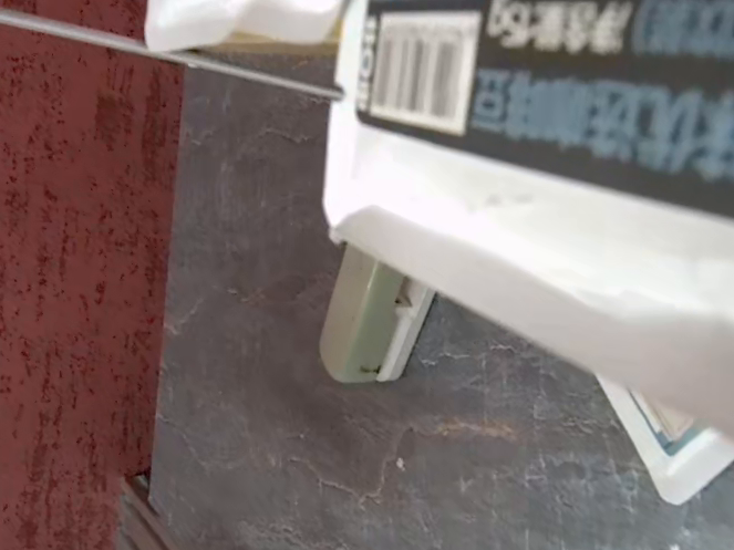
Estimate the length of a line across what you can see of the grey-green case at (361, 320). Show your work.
True size ≈ 4.5 cm
Edge pixels: (327, 306), (414, 342)
Size in pixels = √((414 - 327)² + (342 - 306)²) = 94 px
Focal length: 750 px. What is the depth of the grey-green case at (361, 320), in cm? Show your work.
Depth = focal length × true size / size in pixels = 750 × 4.5 / 94 = 35.9 cm
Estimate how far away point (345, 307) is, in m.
0.346
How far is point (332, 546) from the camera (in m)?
0.423
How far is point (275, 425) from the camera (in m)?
0.477
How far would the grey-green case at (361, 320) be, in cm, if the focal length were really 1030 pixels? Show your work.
Depth = focal length × true size / size in pixels = 1030 × 4.5 / 94 = 49.3 cm
